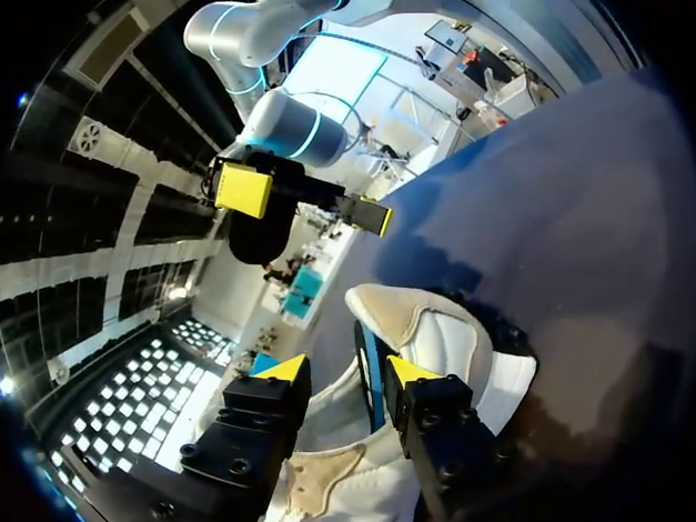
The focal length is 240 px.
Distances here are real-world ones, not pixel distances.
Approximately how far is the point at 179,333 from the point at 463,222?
786.1 centimetres

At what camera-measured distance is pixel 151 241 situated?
4.168 metres

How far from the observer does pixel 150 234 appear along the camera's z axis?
404.1 centimetres

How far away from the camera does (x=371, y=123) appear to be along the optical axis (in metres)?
3.140

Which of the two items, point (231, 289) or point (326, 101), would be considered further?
point (231, 289)

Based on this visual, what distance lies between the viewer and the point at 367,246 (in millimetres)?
673

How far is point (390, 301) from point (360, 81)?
6.654ft

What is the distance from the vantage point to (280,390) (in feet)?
0.245

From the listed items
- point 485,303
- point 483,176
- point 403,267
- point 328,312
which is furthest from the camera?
point 328,312

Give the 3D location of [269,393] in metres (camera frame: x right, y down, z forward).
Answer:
(-0.029, 0.048, 0.072)

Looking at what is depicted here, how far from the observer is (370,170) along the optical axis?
12.055 feet

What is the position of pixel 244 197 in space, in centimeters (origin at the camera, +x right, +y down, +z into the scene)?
(-5.3, -3.3, 10.9)

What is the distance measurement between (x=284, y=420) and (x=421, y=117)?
3480 mm

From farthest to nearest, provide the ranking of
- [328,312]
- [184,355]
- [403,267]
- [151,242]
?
[184,355], [151,242], [328,312], [403,267]

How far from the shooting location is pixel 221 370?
18.458ft

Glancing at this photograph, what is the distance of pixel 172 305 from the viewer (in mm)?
5867

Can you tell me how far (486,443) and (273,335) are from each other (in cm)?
640.0

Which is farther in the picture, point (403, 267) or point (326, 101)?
point (326, 101)

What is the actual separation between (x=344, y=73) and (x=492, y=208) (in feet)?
6.355

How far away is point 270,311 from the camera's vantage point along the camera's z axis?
5.963m

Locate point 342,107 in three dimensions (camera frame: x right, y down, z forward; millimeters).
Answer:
(-46, -1245, 1610)

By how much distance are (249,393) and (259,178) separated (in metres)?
0.095

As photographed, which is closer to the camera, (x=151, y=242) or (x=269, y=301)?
(x=151, y=242)
